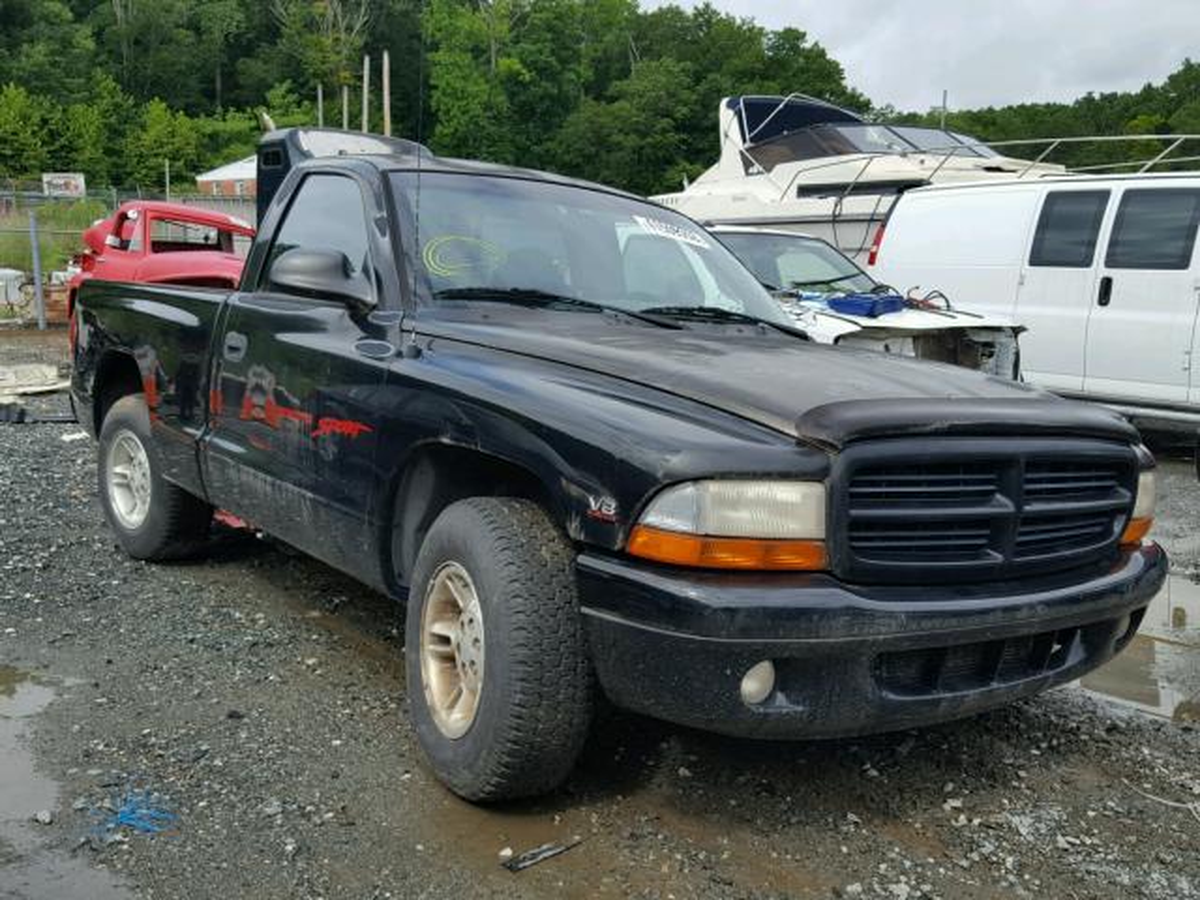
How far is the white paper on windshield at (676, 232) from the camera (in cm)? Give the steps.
Endpoints: (635, 224), (709, 242)
Physical size ≈ 29.2 cm
Apparent size = √((709 − 635)² + (242 − 224)²) = 76 px
Focal length ≈ 1110 px
Distance = focal length × physical size ÷ apparent size = 1110 × 29.2 ÷ 76 = 426.5 cm
